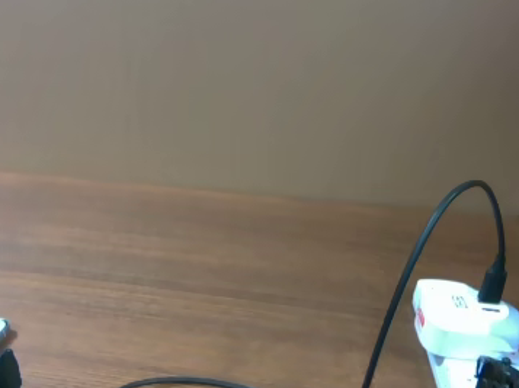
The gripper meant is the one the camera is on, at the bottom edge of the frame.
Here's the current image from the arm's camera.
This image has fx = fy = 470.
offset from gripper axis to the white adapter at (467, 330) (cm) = 15.2 right, then 14.3 down
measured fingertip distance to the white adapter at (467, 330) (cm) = 28.4
